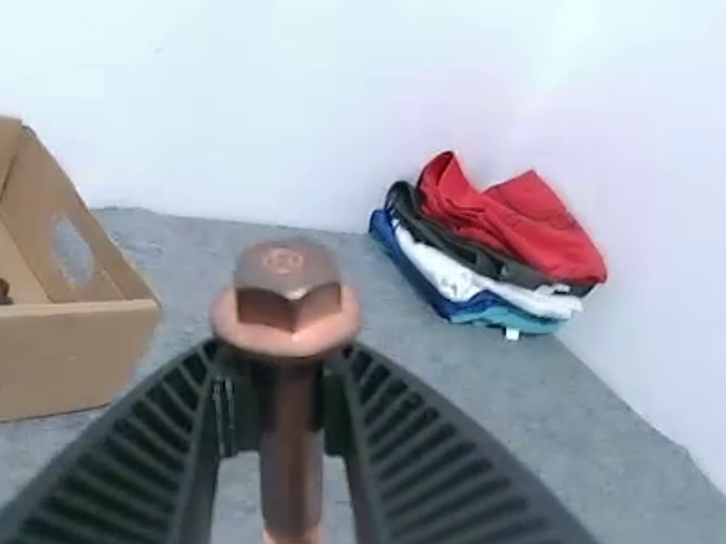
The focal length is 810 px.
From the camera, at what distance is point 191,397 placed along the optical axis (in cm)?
11.3

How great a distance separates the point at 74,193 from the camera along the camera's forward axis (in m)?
0.466

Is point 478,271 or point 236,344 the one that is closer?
point 236,344

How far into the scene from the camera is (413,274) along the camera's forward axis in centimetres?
74.5

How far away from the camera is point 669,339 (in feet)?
2.407

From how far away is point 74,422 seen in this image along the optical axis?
1.345ft

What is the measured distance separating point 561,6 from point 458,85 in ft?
0.421

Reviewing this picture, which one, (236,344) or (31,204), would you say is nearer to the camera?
(236,344)

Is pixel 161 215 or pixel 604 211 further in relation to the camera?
pixel 604 211

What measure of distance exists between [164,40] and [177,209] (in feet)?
0.487

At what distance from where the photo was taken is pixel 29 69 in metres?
0.517

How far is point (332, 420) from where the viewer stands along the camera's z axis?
0.394ft

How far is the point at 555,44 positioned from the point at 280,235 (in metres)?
0.336

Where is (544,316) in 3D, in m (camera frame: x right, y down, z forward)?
(0.167, 0.040, 0.760)

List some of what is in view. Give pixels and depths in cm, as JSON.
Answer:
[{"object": "bolt", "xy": [285, 299], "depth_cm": 11.7}]

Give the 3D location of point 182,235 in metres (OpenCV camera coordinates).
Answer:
(-0.141, -0.029, 0.630)

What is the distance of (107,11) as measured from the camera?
0.523m

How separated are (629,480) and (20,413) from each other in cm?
45.4
